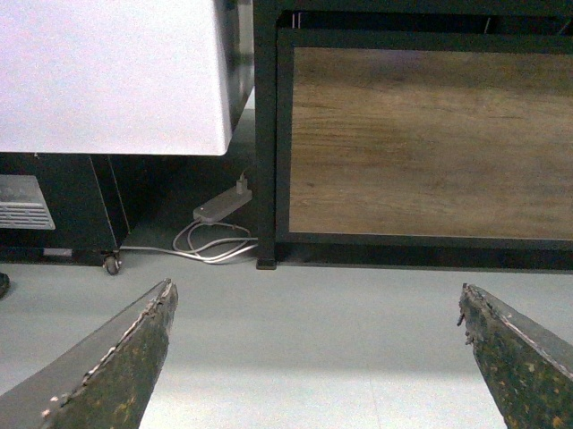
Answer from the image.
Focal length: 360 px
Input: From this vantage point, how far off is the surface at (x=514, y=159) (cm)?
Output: It's about 73cm away.
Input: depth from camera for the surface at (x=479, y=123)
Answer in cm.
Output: 69cm, roughly.
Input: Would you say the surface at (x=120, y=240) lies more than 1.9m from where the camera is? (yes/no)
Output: no
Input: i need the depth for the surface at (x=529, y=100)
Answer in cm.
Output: Estimated at 67cm.
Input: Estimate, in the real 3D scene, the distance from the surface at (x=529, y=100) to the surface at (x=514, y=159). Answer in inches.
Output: Roughly 5in.
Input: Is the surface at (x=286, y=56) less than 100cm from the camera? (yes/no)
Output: yes
